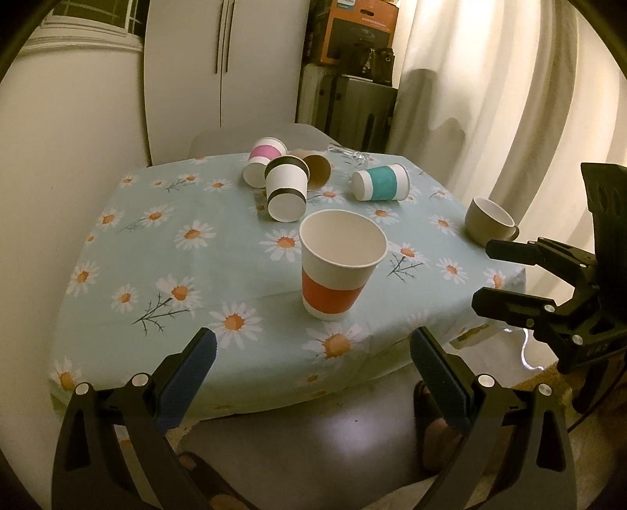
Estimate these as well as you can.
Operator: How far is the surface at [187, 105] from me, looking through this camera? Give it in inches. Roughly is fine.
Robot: roughly 43 inches
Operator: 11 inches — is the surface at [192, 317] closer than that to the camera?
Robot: yep
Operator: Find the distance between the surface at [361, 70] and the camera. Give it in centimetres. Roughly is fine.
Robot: roughly 91 centimetres
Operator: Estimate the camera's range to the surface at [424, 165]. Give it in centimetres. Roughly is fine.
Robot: roughly 101 centimetres
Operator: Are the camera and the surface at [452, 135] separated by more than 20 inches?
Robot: yep
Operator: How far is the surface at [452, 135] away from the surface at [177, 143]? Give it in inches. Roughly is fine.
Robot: roughly 62 inches
